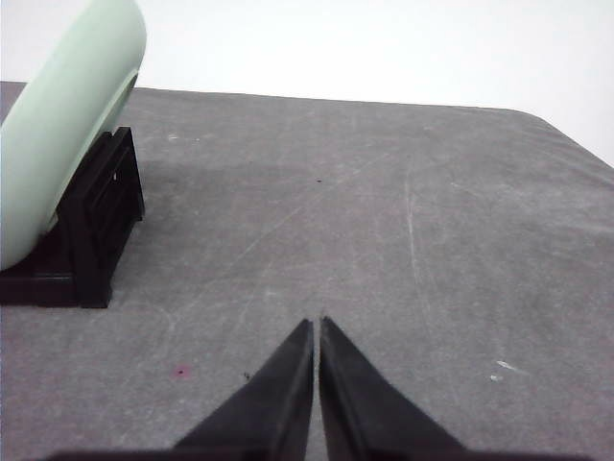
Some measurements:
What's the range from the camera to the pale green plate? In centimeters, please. 20.7 cm.
